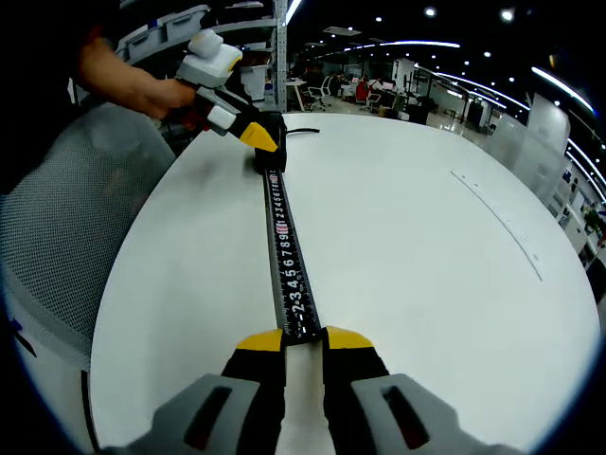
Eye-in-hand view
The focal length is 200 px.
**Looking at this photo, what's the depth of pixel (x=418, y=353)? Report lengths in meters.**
That's 0.114 meters.

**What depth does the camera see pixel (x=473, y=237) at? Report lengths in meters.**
It's about 0.200 meters away.

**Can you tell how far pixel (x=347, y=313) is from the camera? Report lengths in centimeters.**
It's 14.0 centimeters away.

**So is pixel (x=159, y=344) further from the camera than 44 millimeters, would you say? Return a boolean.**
True

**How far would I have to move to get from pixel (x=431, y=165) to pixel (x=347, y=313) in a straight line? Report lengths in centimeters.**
Roughly 37.2 centimeters in a straight line.

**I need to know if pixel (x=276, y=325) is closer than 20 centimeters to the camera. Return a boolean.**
True

